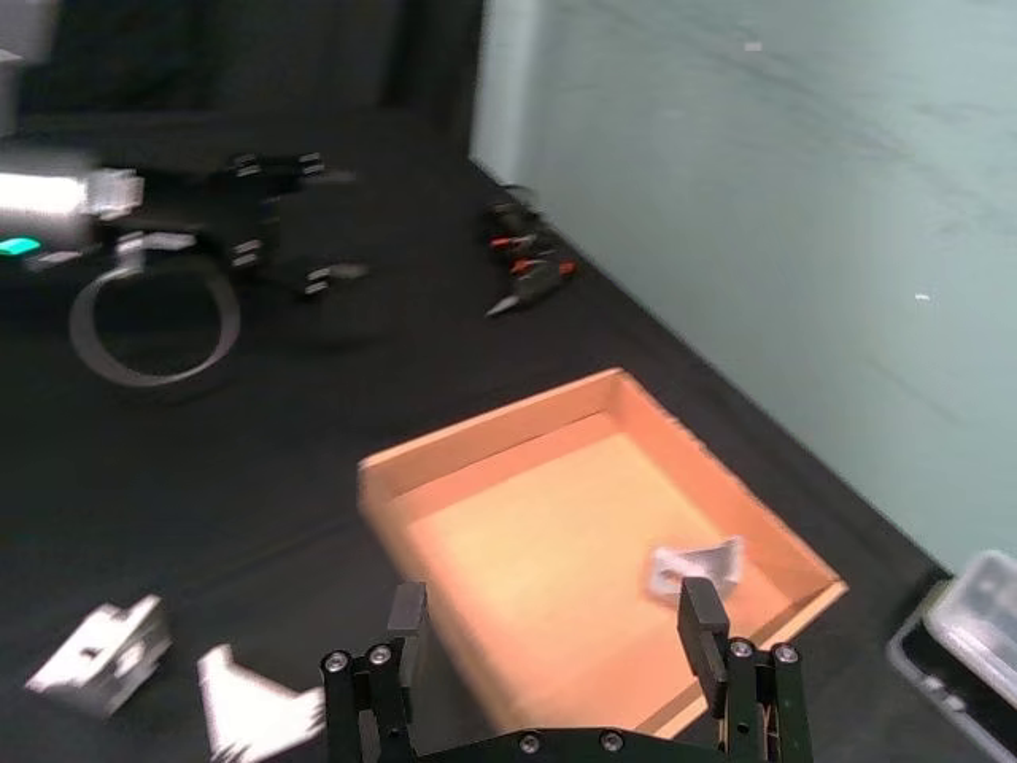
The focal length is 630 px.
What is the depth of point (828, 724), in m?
0.333
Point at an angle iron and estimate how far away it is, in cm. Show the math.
Location: (695, 563)
Endpoints: (647, 578), (740, 567)
Apparent size = √((740 − 647)² + (578 − 567)²) = 94 px
True size ≈ 5.6 cm
Distance = focal length × true size ÷ apparent size = 630 × 5.6 ÷ 94 = 37.5 cm
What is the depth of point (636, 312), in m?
0.585
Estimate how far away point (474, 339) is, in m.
0.511
